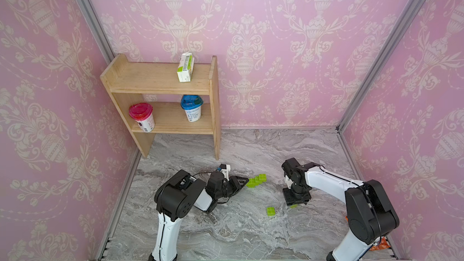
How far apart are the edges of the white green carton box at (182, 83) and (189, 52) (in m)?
0.151
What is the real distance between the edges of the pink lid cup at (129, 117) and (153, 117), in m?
0.090
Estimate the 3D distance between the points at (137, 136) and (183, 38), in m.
0.487
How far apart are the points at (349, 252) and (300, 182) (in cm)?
23.8
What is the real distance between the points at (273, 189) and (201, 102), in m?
0.523
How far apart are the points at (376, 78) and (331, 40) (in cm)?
31.1
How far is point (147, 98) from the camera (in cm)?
110.4
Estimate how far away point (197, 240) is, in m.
0.833
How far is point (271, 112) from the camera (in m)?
1.184
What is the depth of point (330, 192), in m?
0.589
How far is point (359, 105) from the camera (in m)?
1.099
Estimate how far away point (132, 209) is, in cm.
91.7
